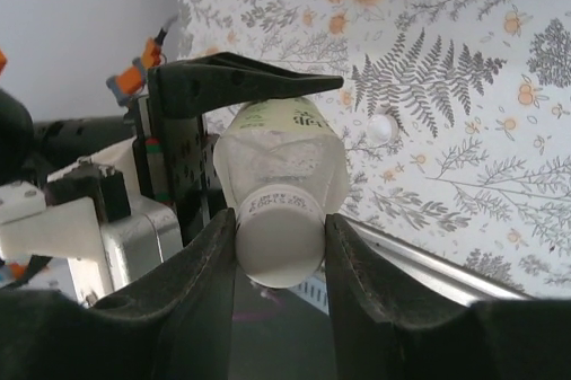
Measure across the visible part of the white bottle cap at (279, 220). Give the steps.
Actual size ≈ 3.2 cm
Endpoints: (279, 185), (279, 286)
Size in the image = 286 − 185 = 101 px
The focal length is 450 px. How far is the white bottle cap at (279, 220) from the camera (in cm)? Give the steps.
Depth = focal length × actual size ÷ size in the image = 450 × 3.2 ÷ 101 = 14.3 cm
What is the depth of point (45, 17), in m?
0.639
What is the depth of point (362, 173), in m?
0.485
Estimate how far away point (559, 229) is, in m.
0.352
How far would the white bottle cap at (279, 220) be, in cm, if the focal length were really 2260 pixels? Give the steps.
Depth = focal length × actual size ÷ size in the image = 2260 × 3.2 ÷ 101 = 71.6 cm
